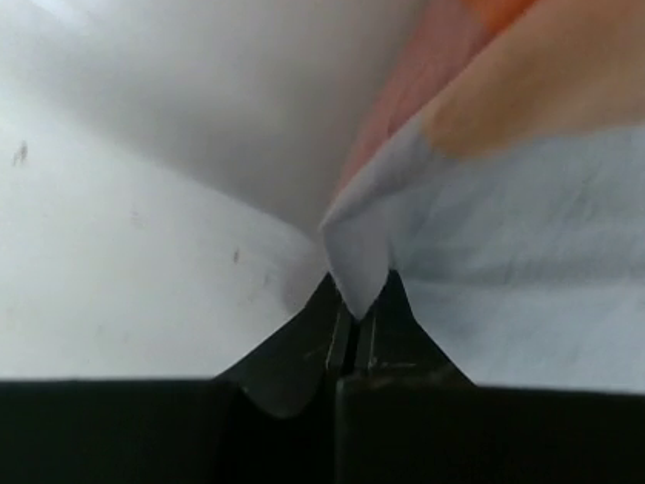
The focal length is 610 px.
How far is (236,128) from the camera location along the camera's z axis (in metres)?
0.127

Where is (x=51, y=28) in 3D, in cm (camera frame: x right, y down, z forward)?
(-4.8, -3.8, 11.1)

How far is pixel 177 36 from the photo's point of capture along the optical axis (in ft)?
0.370

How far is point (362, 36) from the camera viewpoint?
0.376ft

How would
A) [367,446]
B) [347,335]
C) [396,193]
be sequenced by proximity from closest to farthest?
[367,446] < [347,335] < [396,193]

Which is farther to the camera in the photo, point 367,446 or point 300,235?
point 300,235

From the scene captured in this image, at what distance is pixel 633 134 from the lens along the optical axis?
0.131 m

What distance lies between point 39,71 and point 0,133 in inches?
0.67

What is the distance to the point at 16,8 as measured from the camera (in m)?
0.108

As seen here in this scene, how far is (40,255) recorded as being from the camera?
147mm

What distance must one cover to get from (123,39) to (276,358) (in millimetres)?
66

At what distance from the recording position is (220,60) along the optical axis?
11.7cm

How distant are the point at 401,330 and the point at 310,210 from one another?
5.1 centimetres

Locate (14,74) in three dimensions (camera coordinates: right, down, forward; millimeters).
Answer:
(-57, -31, 116)

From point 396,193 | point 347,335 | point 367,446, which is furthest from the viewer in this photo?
point 396,193

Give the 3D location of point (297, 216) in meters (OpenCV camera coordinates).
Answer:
(-0.006, -0.006, 0.144)

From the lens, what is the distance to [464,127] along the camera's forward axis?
0.126m

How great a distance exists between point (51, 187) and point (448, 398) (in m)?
0.121

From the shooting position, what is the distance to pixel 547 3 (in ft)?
0.361

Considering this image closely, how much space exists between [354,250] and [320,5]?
0.056 metres

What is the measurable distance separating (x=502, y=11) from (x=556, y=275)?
74 mm

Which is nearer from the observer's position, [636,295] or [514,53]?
[514,53]

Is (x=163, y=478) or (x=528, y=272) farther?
(x=528, y=272)
